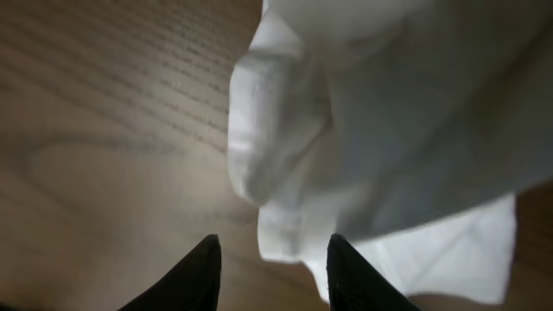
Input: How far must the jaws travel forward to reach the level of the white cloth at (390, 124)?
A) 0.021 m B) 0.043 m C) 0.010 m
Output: B)
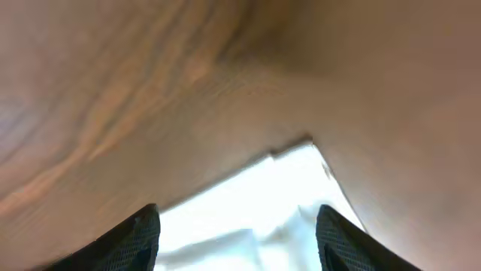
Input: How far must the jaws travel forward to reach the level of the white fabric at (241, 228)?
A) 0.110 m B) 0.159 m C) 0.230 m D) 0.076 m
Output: D)
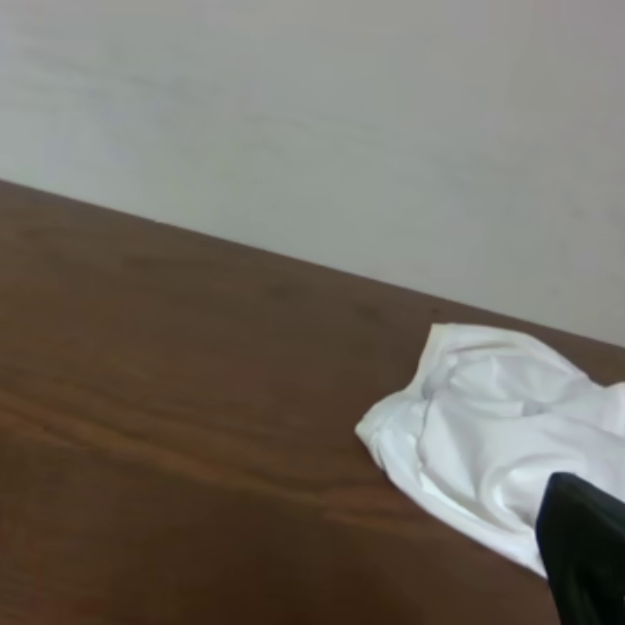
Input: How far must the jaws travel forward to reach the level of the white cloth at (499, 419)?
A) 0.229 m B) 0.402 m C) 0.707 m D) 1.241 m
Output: A)
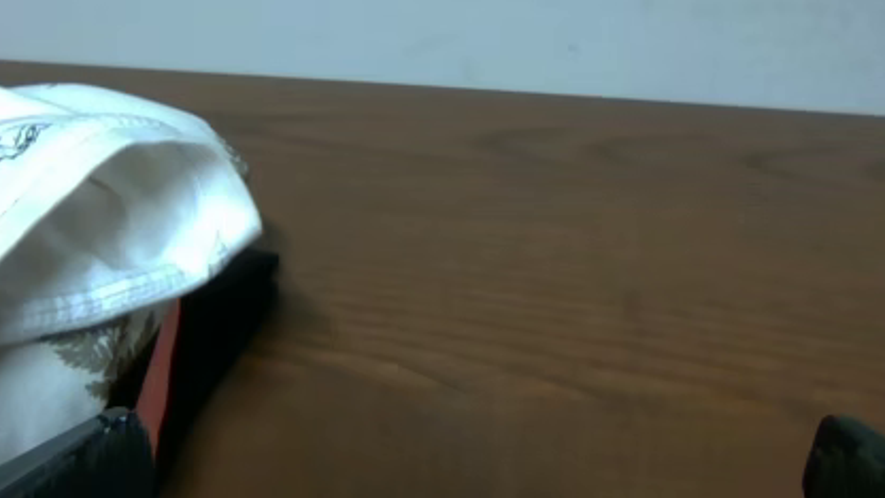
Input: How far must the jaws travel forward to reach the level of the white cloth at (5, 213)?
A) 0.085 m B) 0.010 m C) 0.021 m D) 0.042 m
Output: A)
